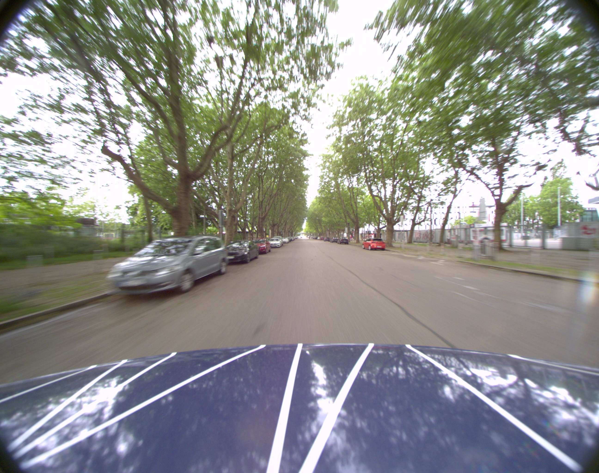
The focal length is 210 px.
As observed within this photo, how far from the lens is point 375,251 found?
23.6 metres

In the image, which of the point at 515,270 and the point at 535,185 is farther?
the point at 535,185

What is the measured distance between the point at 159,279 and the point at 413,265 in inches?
468

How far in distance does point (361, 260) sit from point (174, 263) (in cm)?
1145

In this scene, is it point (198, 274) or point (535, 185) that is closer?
point (198, 274)

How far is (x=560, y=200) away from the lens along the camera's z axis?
191 ft

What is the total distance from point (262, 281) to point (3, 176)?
23.8 m

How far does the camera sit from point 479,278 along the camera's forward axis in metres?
8.56

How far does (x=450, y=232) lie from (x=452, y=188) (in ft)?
39.1

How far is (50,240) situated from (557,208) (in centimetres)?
9959

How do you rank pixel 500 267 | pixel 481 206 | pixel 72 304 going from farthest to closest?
pixel 481 206, pixel 500 267, pixel 72 304

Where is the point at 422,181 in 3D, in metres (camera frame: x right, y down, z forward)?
(19.23, -9.05, 33.30)

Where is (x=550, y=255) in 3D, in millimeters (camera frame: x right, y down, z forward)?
(19324, 1287, 16261)

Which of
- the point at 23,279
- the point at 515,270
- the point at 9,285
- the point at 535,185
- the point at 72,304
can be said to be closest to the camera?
the point at 72,304

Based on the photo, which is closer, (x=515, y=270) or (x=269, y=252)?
(x=515, y=270)

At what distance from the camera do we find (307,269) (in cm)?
1058

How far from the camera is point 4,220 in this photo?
19.1 m

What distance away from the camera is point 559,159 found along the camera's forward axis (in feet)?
68.6

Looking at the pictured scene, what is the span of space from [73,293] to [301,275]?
724cm

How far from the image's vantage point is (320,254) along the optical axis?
728 inches

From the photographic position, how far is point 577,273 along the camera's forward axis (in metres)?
9.31

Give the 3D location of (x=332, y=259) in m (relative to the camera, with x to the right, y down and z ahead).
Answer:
(2.24, 1.43, 15.00)

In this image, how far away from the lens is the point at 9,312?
4512 mm
